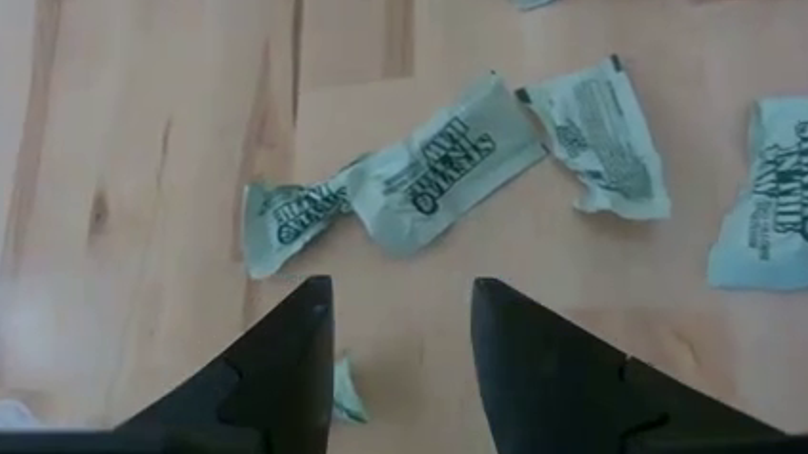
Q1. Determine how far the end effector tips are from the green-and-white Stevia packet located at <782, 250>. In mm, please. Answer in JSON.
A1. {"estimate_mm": 113}

